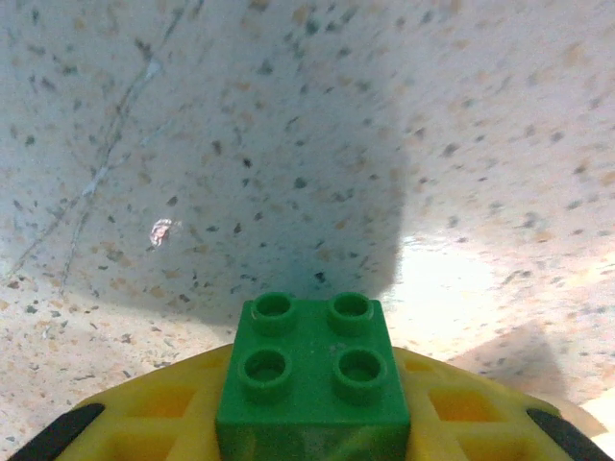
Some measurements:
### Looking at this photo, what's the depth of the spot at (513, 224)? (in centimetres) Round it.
approx. 9 cm

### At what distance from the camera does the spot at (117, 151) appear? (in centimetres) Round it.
approx. 8 cm

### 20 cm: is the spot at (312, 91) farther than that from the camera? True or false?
false

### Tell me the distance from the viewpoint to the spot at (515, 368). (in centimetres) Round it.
approx. 11 cm

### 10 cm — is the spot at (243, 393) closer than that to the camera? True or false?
true

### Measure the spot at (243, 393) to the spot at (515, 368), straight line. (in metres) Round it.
approx. 0.09 m

